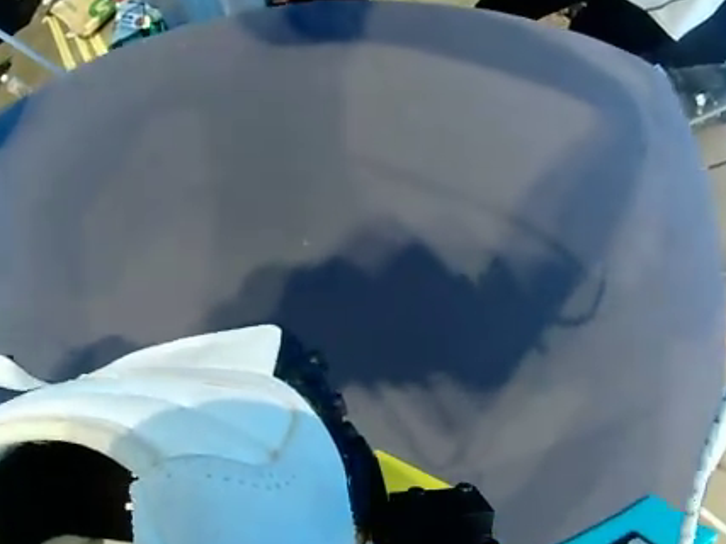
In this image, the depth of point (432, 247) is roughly 298 millimetres.
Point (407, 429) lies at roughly 278 millimetres from the camera.
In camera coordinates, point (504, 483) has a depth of 283 millimetres.
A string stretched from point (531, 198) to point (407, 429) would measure 241 millimetres.
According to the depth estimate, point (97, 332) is 255 millimetres from the camera.
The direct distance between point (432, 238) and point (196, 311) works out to 204 millimetres.
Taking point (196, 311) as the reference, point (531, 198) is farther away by 47 millimetres.
